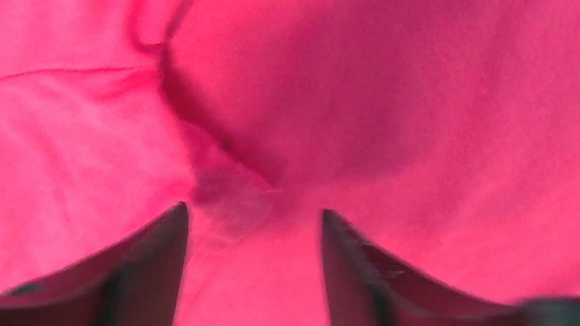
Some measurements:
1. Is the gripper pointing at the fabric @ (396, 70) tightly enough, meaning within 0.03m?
no
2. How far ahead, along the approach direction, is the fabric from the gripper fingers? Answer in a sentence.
The axial distance from the jaws to the fabric is 0.038m.
